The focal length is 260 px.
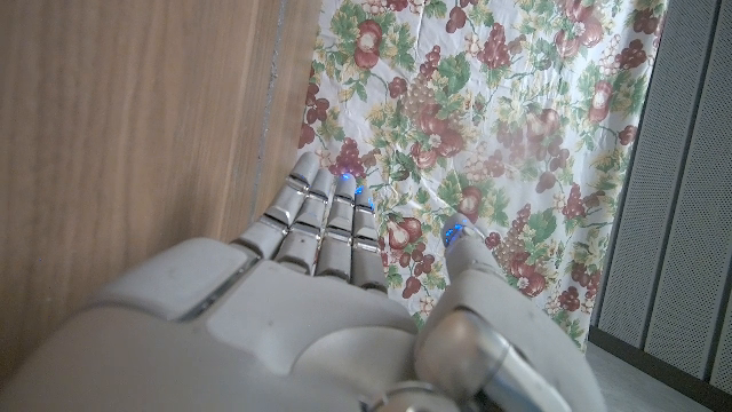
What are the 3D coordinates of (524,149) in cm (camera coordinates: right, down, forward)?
(37.7, -14.9, 62.5)

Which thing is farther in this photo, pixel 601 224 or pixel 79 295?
pixel 601 224

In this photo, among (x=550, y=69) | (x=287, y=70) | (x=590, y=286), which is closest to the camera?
(x=287, y=70)

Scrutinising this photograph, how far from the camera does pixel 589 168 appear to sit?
2.170 ft

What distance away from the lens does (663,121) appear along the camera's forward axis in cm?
109.5

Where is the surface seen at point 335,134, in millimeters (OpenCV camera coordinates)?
(-77, -167, 572)

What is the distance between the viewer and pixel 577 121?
63.3 cm

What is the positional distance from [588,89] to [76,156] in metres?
0.88

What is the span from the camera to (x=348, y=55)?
561 mm

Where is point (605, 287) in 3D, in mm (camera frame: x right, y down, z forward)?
(1157, 330, 1258)

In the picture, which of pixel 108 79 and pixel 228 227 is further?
pixel 228 227

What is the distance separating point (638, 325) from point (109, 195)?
1695mm

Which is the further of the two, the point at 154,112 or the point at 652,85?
the point at 652,85

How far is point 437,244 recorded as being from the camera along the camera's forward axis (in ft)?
2.06

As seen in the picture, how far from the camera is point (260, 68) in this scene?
0.880 ft

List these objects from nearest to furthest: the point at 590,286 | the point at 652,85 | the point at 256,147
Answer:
the point at 256,147
the point at 590,286
the point at 652,85

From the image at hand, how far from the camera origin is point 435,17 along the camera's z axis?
569mm

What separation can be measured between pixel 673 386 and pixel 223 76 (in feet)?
5.50

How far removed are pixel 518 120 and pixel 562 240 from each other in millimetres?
313

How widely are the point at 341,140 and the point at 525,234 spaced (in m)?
0.51

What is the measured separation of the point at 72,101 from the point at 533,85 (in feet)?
2.48

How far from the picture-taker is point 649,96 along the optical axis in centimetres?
114.5

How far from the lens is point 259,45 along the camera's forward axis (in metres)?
0.25
